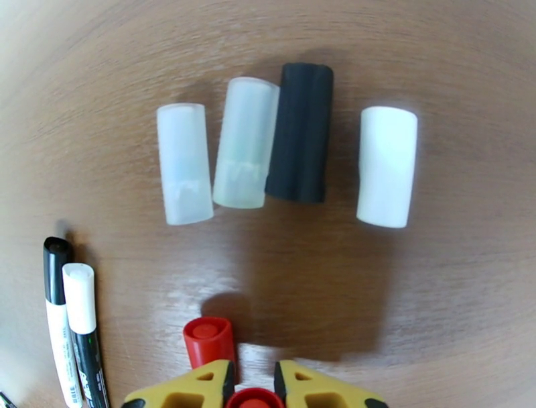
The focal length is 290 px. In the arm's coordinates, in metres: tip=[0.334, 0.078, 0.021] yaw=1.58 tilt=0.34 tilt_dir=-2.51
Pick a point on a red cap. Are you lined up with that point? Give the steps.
Red cap: pixel (209, 340)
Where the gripper would land: (273, 347)
Offset right in the image ≈ -0.020 m
Offset up in the image ≈ 0.010 m
Image right, in the arm's axes = (cos(yaw), sin(yaw)) = (cos(1.58), sin(1.58)) = (-0.009, 1.000)
Image up, in the arm's axes = (-sin(yaw), cos(yaw)) = (-1.000, -0.009)
Move = offset right · image right + offset up · image up = -0.020 · (-0.009, 1.000) + 0.010 · (-1.000, -0.009) = (-0.010, -0.020) m
Goal = tip + move = (0.334, 0.078) + (-0.010, -0.020) = (0.324, 0.058) m
Distance to move = √((-0.010)² + (-0.020)²) = 0.022 m
Lined up (within 0.02 m)? 0.022 ≥ 0.02, so no
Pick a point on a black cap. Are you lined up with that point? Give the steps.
Black cap: pixel (295, 179)
Where the gripper would land: (273, 347)
Offset right in the image ≈ 0.008 m
Offset up in the image ≈ 0.063 m
Image right, in the arm's axes = (cos(yaw), sin(yaw)) = (cos(1.58), sin(1.58)) = (-0.009, 1.000)
Image up, in the arm's axes = (-sin(yaw), cos(yaw)) = (-1.000, -0.009)
Move = offset right · image right + offset up · image up = 0.008 · (-0.009, 1.000) + 0.063 · (-1.000, -0.009) = (-0.063, 0.007) m
Goal = tip + move = (0.334, 0.078) + (-0.063, 0.007) = (0.271, 0.085) m
Distance to move = √((-0.063)² + 0.007²) = 0.063 m
Lined up (within 0.02 m)? 0.063 ≥ 0.02, so no
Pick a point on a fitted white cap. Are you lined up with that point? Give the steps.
Fitted white cap: pixel (388, 145)
Where the gripper would land: (273, 347)
Offset right in the image ≈ 0.033 m
Offset up in the image ≈ 0.074 m
Image right, in the arm's axes = (cos(yaw), sin(yaw)) = (cos(1.58), sin(1.58)) = (-0.009, 1.000)
Image up, in the arm's axes = (-sin(yaw), cos(yaw)) = (-1.000, -0.009)
Move = offset right · image right + offset up · image up = 0.033 · (-0.009, 1.000) + 0.074 · (-1.000, -0.009) = (-0.074, 0.032) m
Goal = tip + move = (0.334, 0.078) + (-0.074, 0.032) = (0.260, 0.110) m
Distance to move = √((-0.074)² + 0.032²) = 0.081 m
Lined up (within 0.02 m)? 0.081 ≥ 0.02, so no
